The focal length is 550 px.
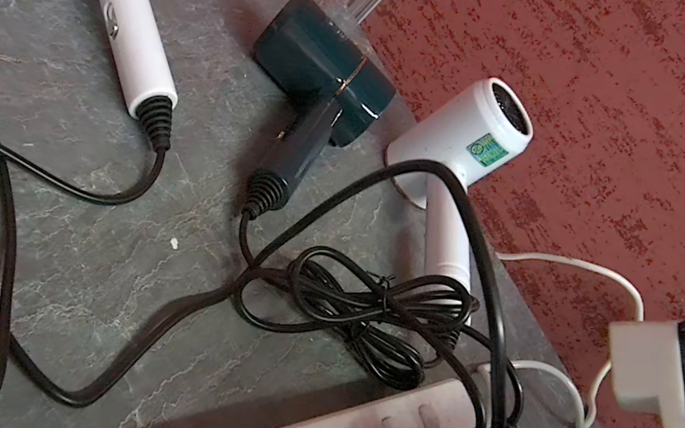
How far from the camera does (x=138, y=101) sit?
0.330 meters

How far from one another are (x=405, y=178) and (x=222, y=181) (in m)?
0.239

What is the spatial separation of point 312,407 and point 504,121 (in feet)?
1.009

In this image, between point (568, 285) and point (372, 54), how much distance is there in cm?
34.2

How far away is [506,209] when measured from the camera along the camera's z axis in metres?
0.746

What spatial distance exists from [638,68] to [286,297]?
0.485 metres

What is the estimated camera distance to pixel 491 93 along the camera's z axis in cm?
54.4

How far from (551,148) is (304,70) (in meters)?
0.355

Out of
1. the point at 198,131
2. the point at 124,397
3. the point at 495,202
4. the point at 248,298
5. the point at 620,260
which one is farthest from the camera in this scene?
the point at 495,202

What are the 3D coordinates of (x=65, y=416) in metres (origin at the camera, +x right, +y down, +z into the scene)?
(-0.119, 0.083, 0.217)

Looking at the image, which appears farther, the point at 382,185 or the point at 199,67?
the point at 382,185

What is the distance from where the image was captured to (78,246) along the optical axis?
26.5 cm

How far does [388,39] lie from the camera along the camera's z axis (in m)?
0.808

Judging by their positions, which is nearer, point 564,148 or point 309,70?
point 309,70

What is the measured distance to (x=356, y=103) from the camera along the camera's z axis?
490mm

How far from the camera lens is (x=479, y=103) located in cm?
53.7

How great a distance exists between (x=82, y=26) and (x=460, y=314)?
30.7 cm

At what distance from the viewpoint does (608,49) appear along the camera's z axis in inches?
27.11

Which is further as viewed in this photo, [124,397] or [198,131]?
[198,131]

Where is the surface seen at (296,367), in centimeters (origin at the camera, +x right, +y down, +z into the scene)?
(-3.1, 8.9, 34.6)

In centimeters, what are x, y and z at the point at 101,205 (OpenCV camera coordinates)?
(-13.5, -0.5, 29.1)

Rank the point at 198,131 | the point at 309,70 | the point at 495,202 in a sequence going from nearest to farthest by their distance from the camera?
the point at 198,131 → the point at 309,70 → the point at 495,202

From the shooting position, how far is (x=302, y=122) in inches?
17.33
